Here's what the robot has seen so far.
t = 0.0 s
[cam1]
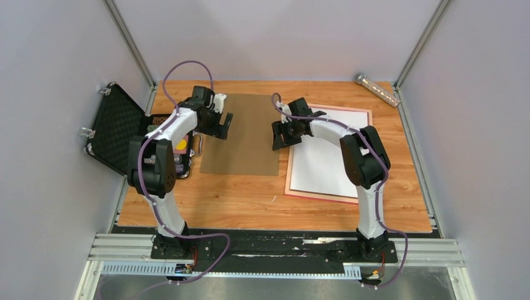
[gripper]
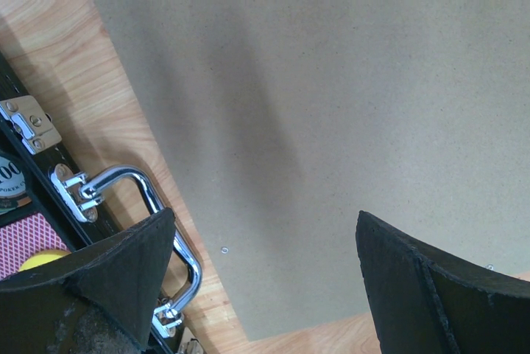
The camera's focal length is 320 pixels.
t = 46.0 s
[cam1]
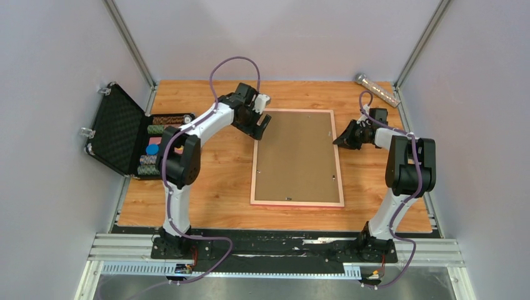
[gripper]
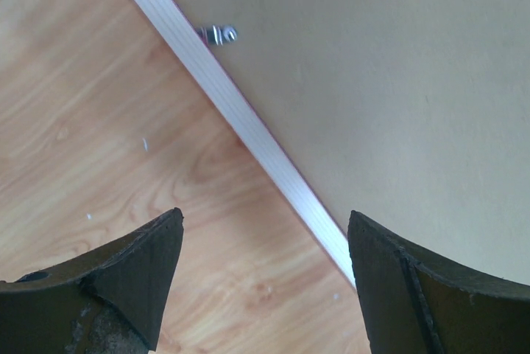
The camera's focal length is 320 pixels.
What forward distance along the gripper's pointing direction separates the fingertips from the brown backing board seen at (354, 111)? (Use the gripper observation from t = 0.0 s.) 7.1 centimeters
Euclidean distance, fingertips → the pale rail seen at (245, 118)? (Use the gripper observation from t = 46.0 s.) 5.8 centimeters
